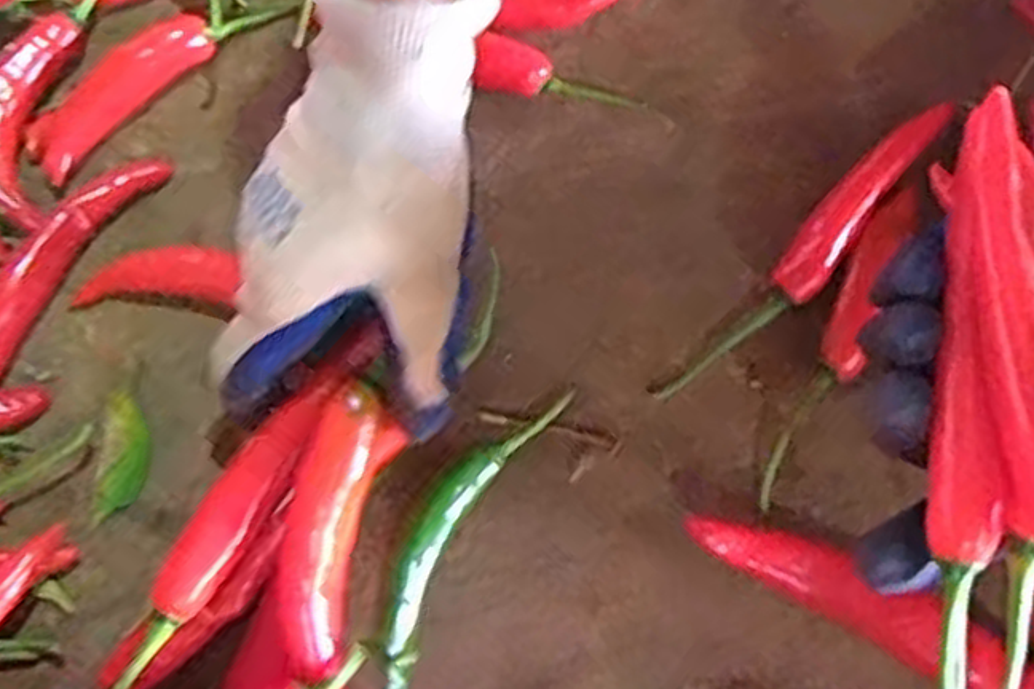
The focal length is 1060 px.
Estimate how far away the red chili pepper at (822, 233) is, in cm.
41.6
